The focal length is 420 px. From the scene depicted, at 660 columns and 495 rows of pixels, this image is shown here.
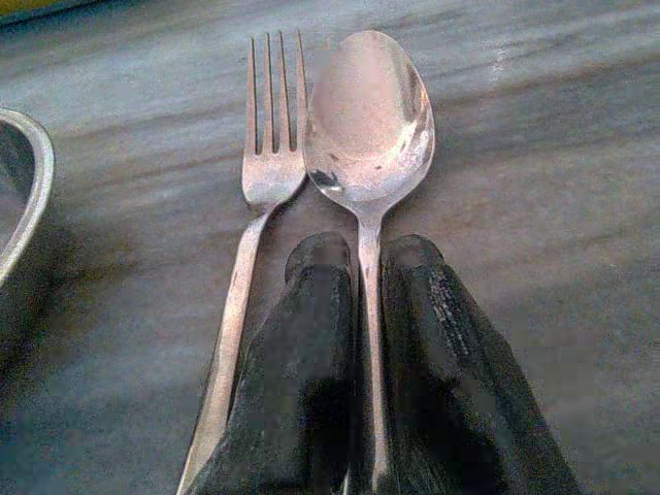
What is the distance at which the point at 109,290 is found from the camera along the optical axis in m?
0.108

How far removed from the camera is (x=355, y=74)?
131mm

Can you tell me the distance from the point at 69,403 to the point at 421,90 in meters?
0.124

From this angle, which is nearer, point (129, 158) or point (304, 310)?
point (304, 310)

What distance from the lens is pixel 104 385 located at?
0.091 metres

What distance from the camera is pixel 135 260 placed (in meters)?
0.114

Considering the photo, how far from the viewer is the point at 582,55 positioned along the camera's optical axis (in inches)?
5.54

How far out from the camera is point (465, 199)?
0.354 ft

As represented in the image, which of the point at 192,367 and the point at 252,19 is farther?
the point at 252,19

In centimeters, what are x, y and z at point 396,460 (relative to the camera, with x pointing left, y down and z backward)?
(-1.1, 3.7, -7.1)

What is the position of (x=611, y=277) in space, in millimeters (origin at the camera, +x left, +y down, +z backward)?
(-59, 7, -88)

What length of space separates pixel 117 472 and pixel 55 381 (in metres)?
0.030

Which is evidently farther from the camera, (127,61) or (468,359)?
(127,61)

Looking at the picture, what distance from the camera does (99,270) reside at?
0.371 feet

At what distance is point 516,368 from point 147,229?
10.1cm

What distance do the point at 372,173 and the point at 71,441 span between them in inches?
3.79

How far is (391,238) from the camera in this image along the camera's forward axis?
0.362 feet

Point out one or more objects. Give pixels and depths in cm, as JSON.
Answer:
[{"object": "spoon", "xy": [369, 118], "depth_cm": 12.9}, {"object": "fork", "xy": [269, 143], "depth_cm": 13.1}]
